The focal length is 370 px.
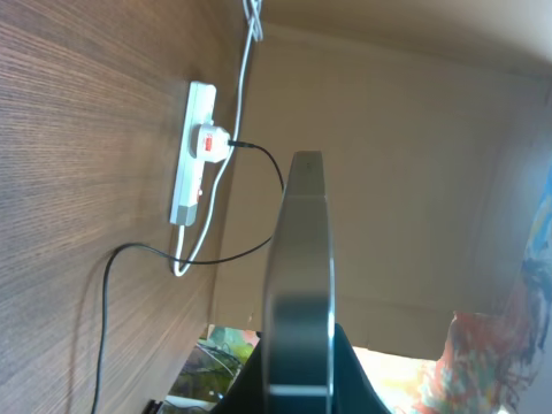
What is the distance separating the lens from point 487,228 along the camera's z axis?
36.30 inches

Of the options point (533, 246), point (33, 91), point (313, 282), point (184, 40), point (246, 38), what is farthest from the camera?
point (533, 246)

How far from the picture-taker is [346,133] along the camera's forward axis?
88.4cm

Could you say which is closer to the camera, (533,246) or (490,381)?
(533,246)

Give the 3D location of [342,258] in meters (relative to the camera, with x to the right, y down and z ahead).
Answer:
(0.170, 0.131, 0.941)

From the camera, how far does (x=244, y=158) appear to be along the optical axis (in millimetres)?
930

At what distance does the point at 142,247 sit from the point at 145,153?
11.6 centimetres

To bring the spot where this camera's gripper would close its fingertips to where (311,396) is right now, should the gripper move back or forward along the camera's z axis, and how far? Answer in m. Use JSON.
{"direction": "back", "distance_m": 0.032}

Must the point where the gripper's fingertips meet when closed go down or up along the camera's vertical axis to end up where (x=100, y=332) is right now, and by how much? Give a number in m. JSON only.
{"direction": "down", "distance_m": 0.096}

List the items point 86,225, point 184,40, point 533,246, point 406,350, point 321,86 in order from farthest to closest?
point 533,246 → point 406,350 → point 321,86 → point 184,40 → point 86,225

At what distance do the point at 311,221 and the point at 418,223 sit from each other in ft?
3.00

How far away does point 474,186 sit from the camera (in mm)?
901

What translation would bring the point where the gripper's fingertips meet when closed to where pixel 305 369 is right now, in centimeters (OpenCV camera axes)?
(-0.2, -0.7, -3.2)

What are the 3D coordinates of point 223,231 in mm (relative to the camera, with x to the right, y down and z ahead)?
(-131, 63, 969)

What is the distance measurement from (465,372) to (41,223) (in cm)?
299.7

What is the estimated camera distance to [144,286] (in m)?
0.50

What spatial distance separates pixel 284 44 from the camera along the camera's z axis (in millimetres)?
851

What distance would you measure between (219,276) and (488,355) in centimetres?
243.3

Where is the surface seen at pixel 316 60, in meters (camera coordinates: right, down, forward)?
(0.096, -0.338, 0.855)

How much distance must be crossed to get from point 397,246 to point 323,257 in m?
0.92

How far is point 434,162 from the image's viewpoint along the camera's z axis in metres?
0.89

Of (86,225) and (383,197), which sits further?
(383,197)

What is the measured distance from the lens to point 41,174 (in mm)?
267

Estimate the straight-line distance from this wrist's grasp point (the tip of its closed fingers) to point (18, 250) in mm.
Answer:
241

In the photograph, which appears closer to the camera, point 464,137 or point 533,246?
point 464,137

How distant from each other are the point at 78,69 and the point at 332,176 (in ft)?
2.24

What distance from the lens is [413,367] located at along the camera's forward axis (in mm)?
2587
